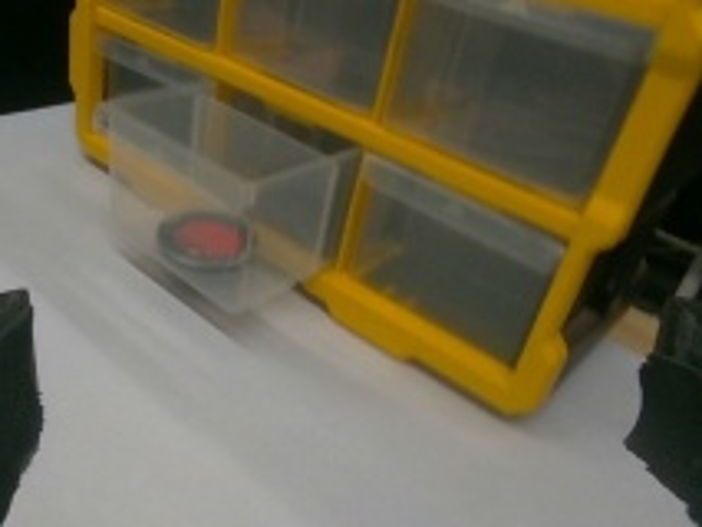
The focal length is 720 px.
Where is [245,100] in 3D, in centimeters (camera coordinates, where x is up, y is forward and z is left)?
(10.0, 44.1, 6.6)

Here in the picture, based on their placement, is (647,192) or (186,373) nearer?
(647,192)

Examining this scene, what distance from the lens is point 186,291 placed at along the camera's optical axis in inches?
16.95

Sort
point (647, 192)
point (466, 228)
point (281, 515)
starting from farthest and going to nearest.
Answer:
point (466, 228), point (647, 192), point (281, 515)

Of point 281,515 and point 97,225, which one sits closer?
point 281,515

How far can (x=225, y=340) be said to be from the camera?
39.9cm

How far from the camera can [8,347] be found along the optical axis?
78 mm

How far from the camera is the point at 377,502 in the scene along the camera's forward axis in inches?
12.72

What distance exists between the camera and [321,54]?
40.1 cm

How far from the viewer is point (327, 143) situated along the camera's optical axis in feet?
1.35

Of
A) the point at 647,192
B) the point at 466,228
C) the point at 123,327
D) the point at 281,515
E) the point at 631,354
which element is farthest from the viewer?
the point at 631,354

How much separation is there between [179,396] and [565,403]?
0.706 feet

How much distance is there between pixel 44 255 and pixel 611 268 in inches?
13.10

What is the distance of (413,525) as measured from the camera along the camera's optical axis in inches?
12.48

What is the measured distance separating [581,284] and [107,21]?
0.36 meters

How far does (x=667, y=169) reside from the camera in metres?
0.35

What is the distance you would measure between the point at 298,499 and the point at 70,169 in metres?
0.34

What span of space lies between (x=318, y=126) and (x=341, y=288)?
0.310 ft

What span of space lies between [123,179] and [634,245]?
287 mm

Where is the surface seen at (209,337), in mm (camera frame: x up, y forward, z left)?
(-42, 398, 80)

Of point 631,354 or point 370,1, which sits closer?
point 370,1

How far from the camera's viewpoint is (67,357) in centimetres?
35.7

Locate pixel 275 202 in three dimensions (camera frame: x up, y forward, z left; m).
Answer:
(0.030, 0.356, 0.038)
